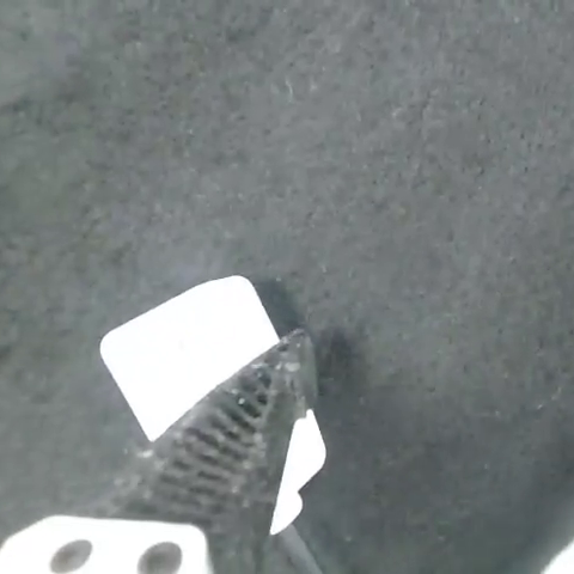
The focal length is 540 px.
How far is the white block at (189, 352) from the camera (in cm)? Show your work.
True size ≈ 3.7 cm
Edge pixels: (121, 391), (265, 309)
Apparent size = √((265 − 121)² + (391 − 309)²) = 166 px
Distance = focal length × true size ÷ apparent size = 540 × 3.7 ÷ 166 = 12.0 cm
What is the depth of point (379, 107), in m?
0.13
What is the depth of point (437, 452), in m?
0.14
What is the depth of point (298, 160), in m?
0.13
